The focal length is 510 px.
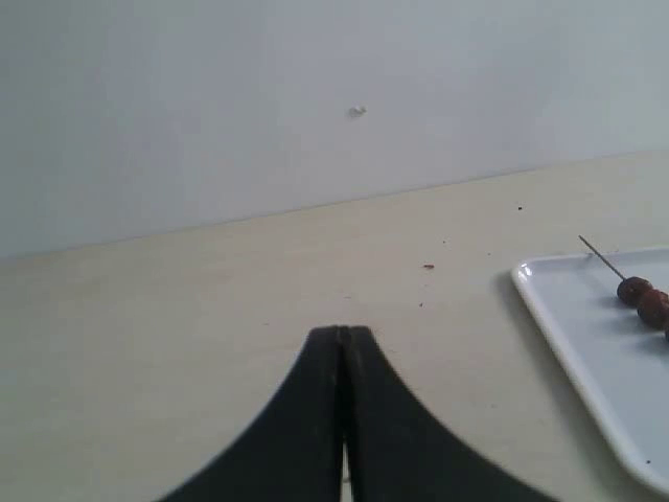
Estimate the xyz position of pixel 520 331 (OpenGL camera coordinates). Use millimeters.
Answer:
(156, -86, -432)

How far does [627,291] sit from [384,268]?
22.1 cm

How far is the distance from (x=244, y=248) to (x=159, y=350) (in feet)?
0.615

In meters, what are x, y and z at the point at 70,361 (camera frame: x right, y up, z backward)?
(-0.234, -0.119, -0.464)

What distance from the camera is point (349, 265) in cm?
55.8

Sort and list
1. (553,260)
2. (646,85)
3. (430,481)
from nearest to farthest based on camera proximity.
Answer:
(430,481) < (553,260) < (646,85)

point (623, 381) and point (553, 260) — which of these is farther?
point (553, 260)

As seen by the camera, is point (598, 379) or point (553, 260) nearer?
point (598, 379)

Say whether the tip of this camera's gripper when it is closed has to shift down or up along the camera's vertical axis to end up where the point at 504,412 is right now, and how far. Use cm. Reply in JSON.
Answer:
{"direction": "down", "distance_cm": 9.5}

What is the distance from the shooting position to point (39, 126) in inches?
23.58

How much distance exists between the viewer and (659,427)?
0.333m

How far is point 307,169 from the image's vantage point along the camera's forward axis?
68.1 cm

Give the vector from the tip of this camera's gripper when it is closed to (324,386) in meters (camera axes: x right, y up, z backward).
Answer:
(-0.003, 0.005, 0.031)

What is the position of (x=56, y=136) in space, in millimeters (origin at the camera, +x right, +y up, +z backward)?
(-322, 106, -608)

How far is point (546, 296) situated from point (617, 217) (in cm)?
19.1

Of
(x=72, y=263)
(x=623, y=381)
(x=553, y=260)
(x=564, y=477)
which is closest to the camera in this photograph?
(x=564, y=477)

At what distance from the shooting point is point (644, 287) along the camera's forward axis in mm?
435

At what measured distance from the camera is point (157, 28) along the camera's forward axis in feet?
1.879

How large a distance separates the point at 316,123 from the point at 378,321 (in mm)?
295

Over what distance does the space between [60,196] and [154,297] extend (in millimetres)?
210

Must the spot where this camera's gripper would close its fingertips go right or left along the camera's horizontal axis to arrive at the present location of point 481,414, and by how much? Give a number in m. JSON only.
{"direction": "right", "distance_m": 0.101}

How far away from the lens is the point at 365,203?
0.702 meters

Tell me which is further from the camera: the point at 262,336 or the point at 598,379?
the point at 262,336

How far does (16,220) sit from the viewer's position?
646 mm

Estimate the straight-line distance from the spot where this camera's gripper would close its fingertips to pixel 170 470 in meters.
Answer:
0.283

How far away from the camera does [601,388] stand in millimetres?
367

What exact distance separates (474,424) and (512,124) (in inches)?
18.43
